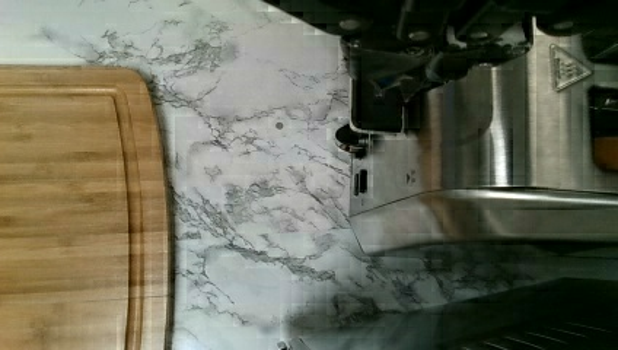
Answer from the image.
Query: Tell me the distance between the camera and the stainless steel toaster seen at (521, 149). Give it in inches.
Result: 7.6 inches
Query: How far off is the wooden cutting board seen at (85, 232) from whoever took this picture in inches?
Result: 12.2 inches
